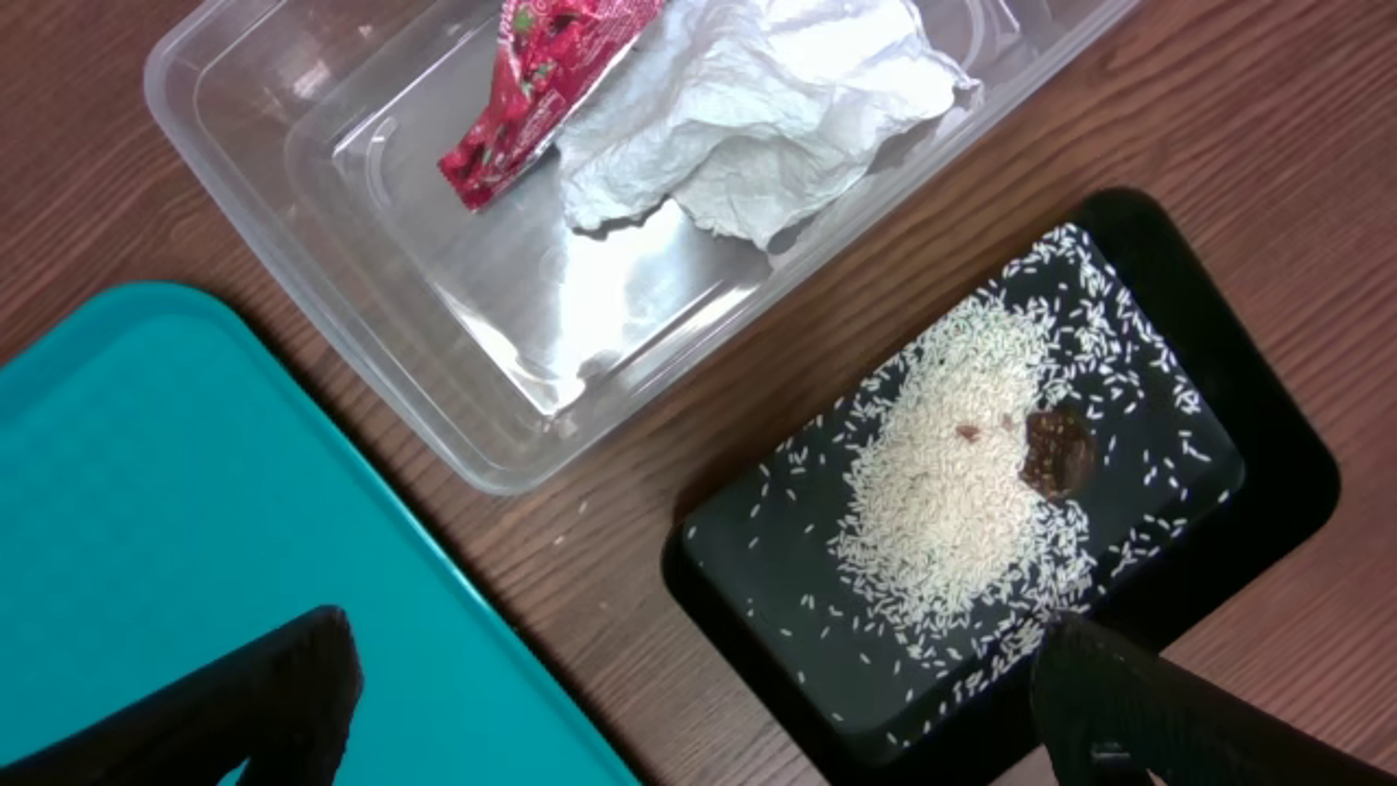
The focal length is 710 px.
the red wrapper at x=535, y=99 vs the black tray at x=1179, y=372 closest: The red wrapper
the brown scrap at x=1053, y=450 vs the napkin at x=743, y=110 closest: The napkin
